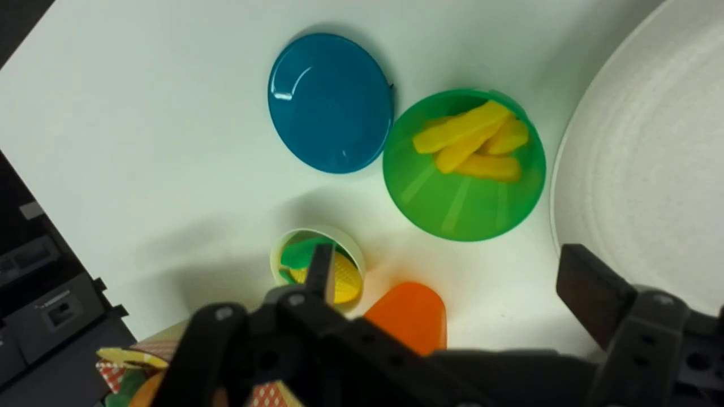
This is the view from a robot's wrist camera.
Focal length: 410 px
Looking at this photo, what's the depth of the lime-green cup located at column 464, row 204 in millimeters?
228 millimetres

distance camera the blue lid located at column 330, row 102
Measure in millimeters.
283 millimetres

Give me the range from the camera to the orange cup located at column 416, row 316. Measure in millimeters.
281 millimetres

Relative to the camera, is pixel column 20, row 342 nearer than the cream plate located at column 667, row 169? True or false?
false

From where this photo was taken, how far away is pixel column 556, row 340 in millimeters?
308 millimetres

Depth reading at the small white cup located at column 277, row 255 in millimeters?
322 millimetres

